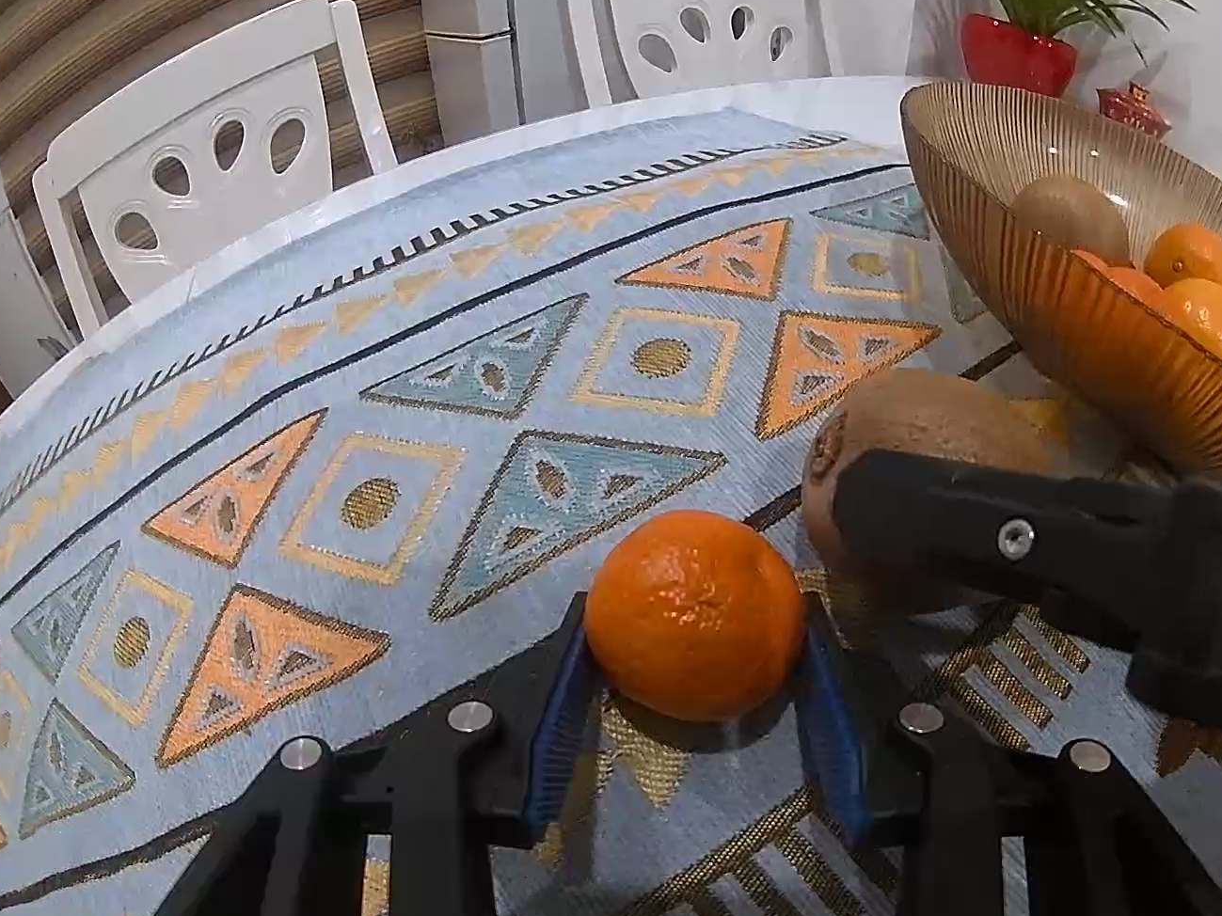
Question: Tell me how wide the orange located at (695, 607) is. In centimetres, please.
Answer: 4.0 centimetres

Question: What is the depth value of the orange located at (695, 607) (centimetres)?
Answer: 9.7 centimetres

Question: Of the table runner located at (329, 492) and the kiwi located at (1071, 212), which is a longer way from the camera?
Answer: The kiwi

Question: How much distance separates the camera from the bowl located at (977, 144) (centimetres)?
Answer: 23.1 centimetres

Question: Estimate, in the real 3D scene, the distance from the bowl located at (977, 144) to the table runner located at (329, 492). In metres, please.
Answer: 0.309 metres

